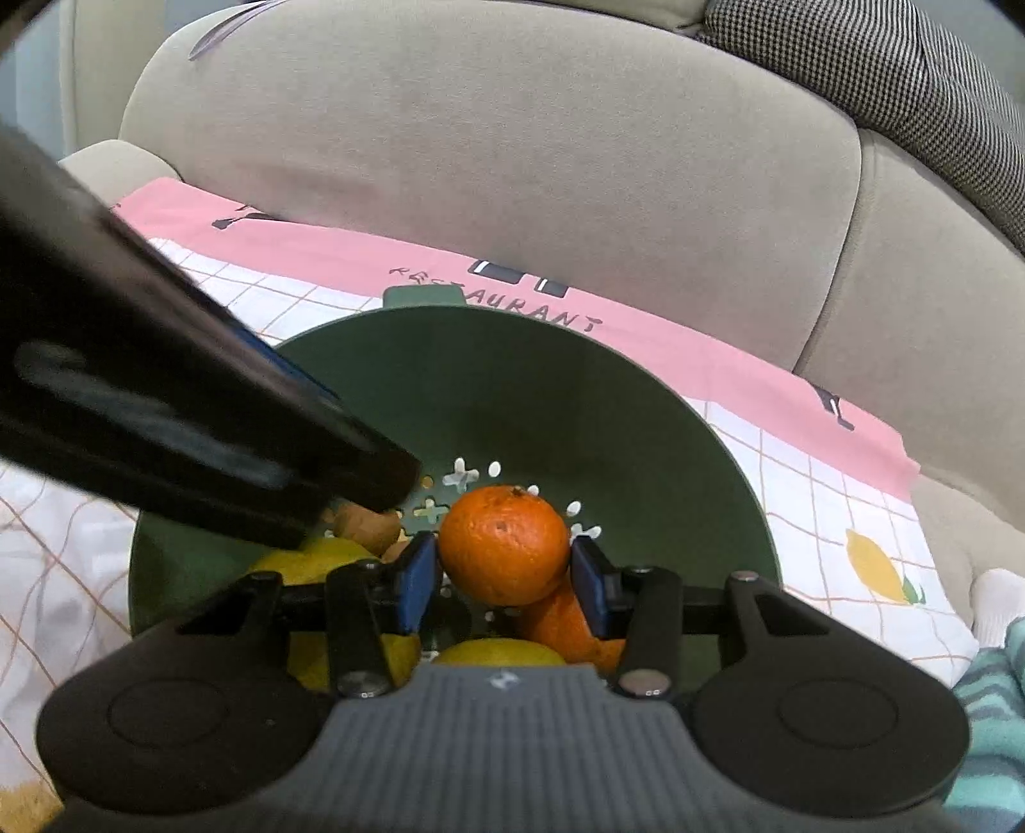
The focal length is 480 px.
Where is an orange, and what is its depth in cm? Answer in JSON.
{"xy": [503, 544], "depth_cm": 12.7}
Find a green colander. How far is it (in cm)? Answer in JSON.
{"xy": [489, 395], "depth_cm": 20.6}
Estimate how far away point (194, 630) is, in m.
0.064
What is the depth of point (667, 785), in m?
0.037
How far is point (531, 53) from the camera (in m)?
0.337
